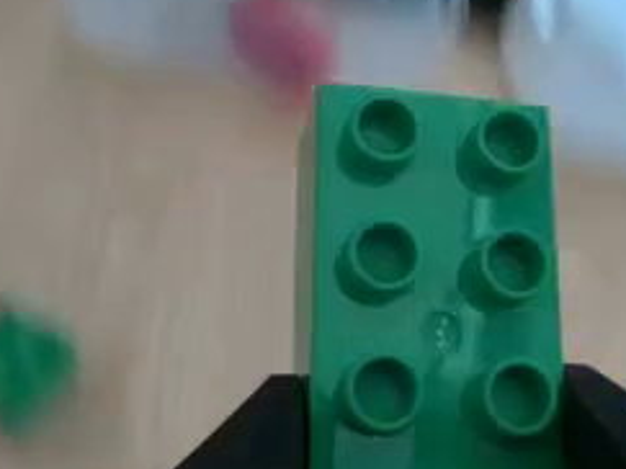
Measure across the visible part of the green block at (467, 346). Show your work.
Actual span ≈ 3.2 cm
Edge pixels: (301, 351), (561, 344)
Apparent span = √((561 - 301)² + (351 - 344)²) = 260 px
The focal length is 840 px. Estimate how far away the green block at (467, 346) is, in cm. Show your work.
Distance = focal length × actual span / apparent span = 840 × 3.2 / 260 = 10.3 cm
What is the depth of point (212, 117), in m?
0.383
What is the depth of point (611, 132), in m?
0.441
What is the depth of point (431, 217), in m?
0.104
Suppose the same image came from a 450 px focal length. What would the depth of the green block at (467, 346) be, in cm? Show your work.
Distance = focal length × actual span / apparent span = 450 × 3.2 / 260 = 5.5 cm
